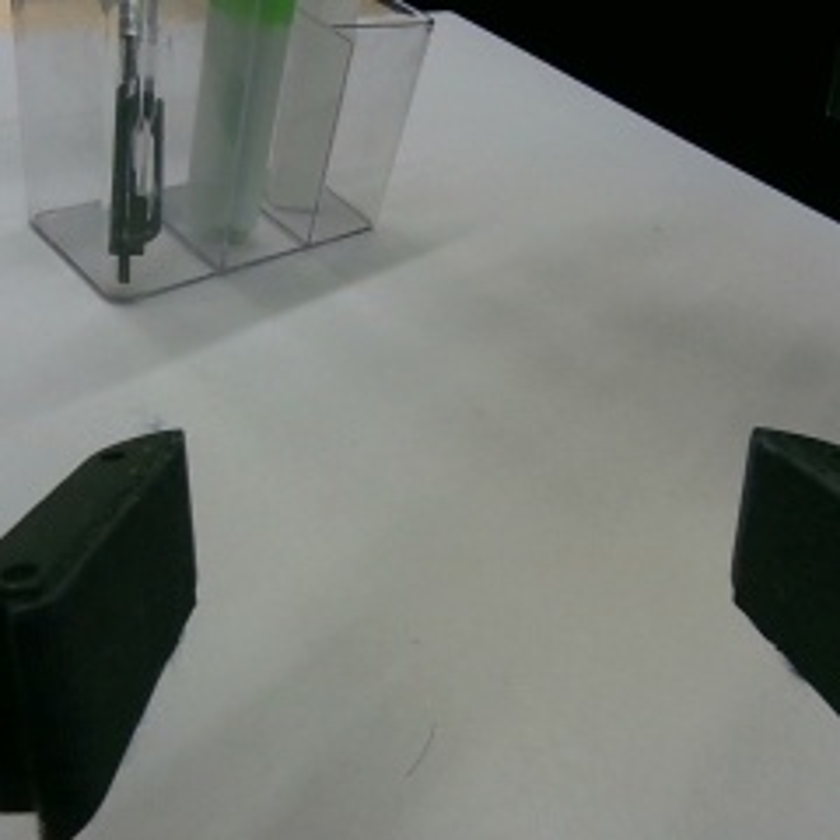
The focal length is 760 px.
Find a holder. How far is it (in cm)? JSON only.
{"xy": [211, 110], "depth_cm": 22.1}
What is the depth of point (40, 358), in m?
0.221
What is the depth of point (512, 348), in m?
0.291
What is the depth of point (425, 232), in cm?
33.8
